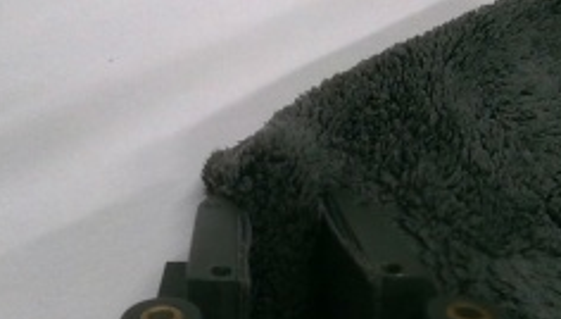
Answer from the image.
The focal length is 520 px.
Comparing the spot at <312, 267> with the spot at <398, 60>, the nearer to the camera is the spot at <312, 267>.
The direct distance between the spot at <312, 267> and the spot at <398, 60> works out to 0.049 meters.
The spot at <410, 165> has a depth from the camera of 0.105 meters.
